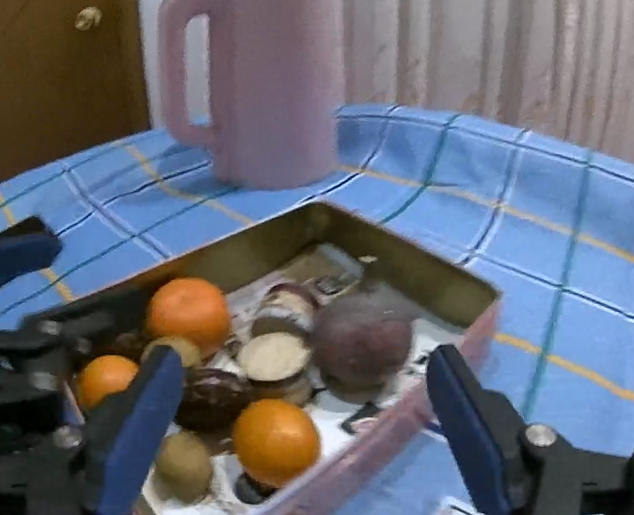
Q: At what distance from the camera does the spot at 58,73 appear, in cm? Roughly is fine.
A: 82 centimeters
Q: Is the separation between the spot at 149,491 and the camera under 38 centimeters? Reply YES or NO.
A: YES
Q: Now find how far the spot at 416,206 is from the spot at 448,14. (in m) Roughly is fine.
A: 0.99 meters
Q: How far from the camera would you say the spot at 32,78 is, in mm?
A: 785 millimeters
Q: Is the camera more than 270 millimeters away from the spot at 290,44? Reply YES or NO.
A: YES
